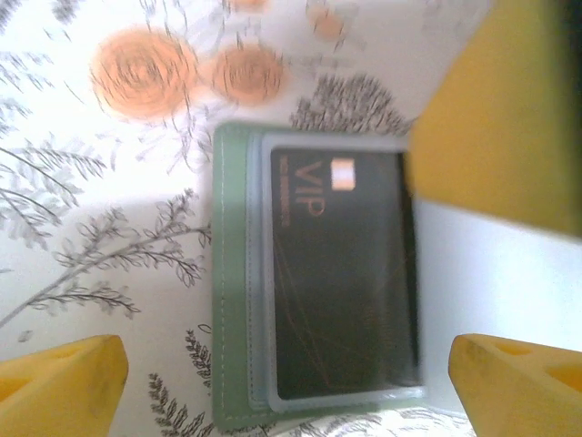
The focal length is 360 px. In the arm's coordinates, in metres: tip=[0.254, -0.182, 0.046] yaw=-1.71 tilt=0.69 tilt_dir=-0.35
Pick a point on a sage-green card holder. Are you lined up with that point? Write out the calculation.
Sage-green card holder: at (241, 369)
Spot straight below the gripper: (288, 339)
Error right in the picture ~ -0.015 m
Error up in the picture ~ -0.009 m
Picture right, in the arm's axes = (cos(yaw), sin(yaw)) = (cos(-1.71), sin(-1.71)) = (-0.139, -0.990)
Picture up, in the arm's axes = (-sin(yaw), cos(yaw)) = (0.990, -0.139)
Move = error right * picture right + error up * picture up = -0.015 * (-0.139, -0.990) + (-0.009) * (0.990, -0.139) = (-0.007, 0.016) m
Goal = tip + move = (0.254, -0.182) + (-0.007, 0.016) = (0.247, -0.166) m
Length of the move = sqrt((-0.007)**2 + 0.016**2) = 0.017 m
Lined up (within 0.02 m)? 0.017 < 0.02, so yes
